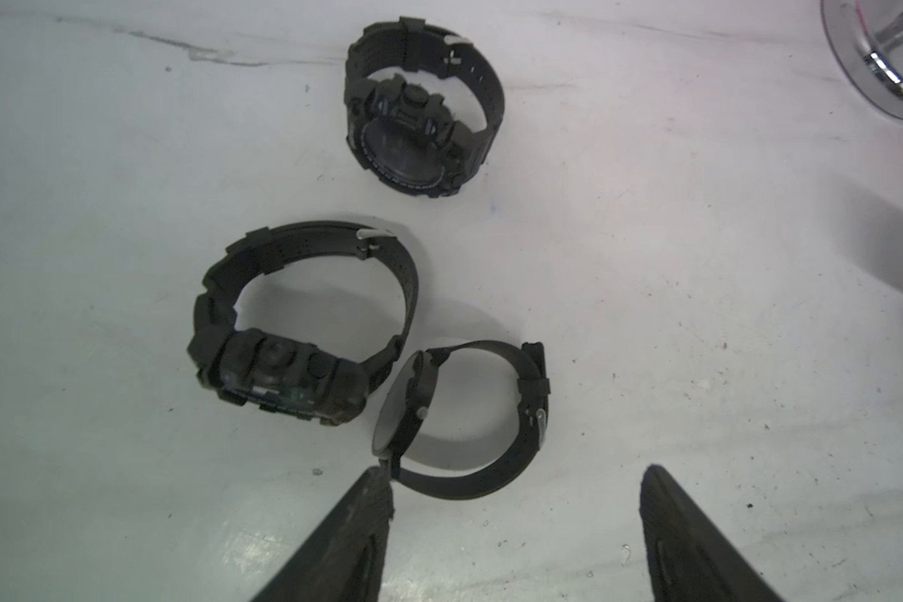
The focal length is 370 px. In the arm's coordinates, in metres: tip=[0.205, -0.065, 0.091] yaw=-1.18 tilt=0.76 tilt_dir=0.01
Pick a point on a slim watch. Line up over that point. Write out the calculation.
Slim watch: pixel (463, 414)
Where the gripper would land: (449, 429)
Error right in the image: about 0.007 m
Error up in the image: about 0.006 m
Image right, in the arm's axes = (cos(yaw), sin(yaw)) = (cos(-1.18), sin(-1.18)) = (0.381, -0.925)
Image up, in the arm's axes = (-sin(yaw), cos(yaw)) = (0.925, 0.381)
Move = error right * image right + error up * image up = 0.007 * (0.381, -0.925) + 0.006 * (0.925, 0.381) = (0.008, -0.004) m
Target = tip + move = (0.205, -0.065) + (0.008, -0.004) = (0.213, -0.069) m
Distance to move = sqrt(0.008^2 + (-0.004)^2) = 0.009 m
Lined up to begin with (within 0.02 m)? 0.009 < 0.02, so yes
